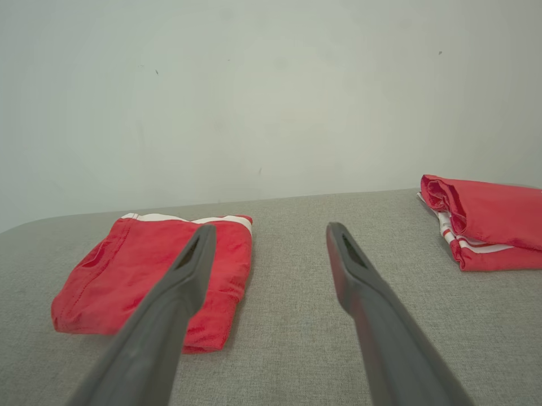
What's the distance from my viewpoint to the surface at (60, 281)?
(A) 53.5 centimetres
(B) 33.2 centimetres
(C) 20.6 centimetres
B
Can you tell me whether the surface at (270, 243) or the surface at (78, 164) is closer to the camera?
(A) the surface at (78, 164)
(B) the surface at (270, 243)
B
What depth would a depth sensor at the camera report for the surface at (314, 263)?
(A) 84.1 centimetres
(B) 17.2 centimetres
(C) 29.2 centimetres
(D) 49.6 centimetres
C
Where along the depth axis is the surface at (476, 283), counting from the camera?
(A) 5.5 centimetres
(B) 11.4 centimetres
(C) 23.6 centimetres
C
